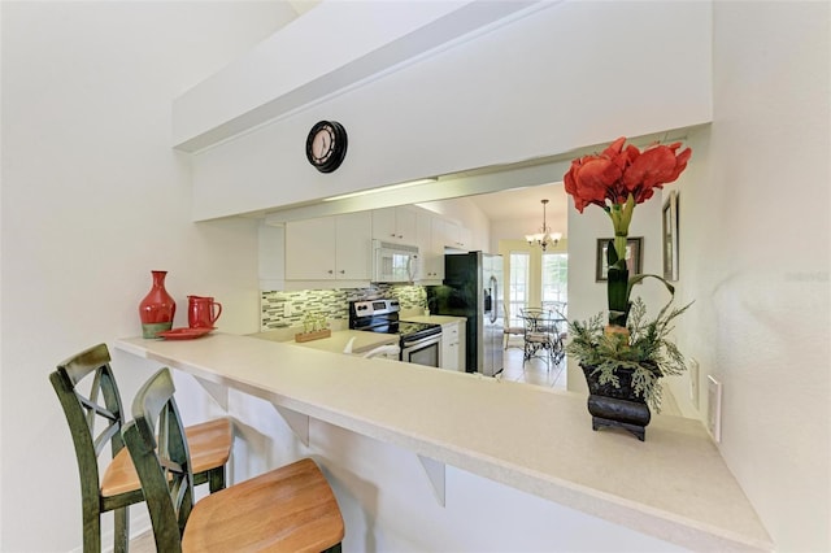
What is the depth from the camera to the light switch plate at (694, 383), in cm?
86.7
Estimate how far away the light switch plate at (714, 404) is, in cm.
70.8
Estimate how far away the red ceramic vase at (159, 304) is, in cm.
201.2
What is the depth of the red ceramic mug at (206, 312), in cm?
212.7
